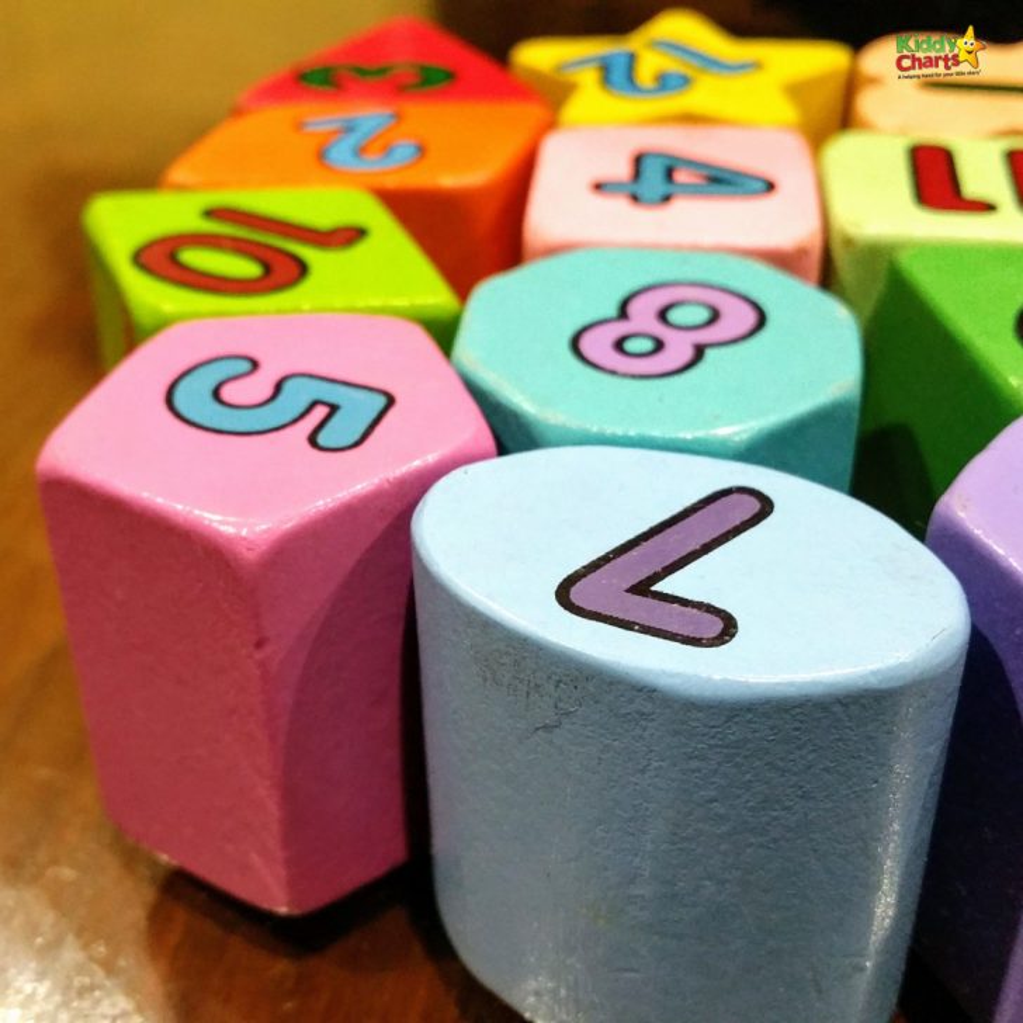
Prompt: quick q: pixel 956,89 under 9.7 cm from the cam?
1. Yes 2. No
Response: 2.

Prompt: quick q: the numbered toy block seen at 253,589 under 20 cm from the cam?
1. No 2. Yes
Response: 2.

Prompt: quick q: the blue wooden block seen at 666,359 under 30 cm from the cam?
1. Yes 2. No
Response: 1.

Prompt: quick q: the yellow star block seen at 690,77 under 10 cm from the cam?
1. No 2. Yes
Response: 1.

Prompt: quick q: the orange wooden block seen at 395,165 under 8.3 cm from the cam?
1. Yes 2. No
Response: 2.

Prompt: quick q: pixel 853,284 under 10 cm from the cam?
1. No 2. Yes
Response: 1.

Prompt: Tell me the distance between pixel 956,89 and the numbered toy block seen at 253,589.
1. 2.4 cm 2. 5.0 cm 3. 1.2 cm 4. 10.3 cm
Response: 4.

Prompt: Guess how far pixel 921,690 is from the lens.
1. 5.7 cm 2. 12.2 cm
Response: 2.

